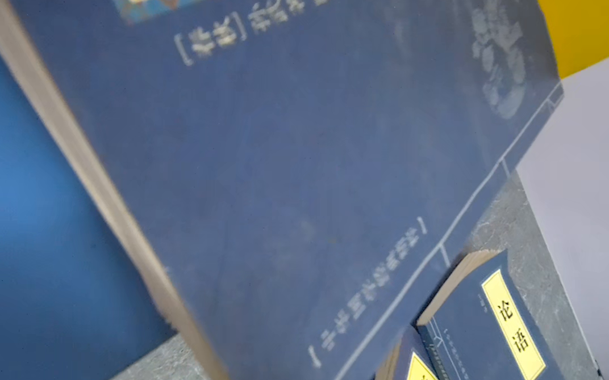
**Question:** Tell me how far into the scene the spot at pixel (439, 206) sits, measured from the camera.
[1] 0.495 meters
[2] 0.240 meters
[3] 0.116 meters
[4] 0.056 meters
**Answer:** [3]

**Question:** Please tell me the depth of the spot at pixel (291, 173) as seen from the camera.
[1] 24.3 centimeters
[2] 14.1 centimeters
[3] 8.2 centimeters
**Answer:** [3]

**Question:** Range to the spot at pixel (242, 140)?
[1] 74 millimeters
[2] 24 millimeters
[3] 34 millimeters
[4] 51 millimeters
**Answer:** [1]

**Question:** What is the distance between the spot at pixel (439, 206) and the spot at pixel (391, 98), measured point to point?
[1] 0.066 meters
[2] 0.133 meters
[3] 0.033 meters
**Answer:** [3]

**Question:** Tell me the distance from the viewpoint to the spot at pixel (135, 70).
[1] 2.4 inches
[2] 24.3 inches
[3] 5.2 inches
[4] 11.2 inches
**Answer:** [1]

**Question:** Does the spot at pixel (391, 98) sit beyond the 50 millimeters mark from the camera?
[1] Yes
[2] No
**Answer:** [1]

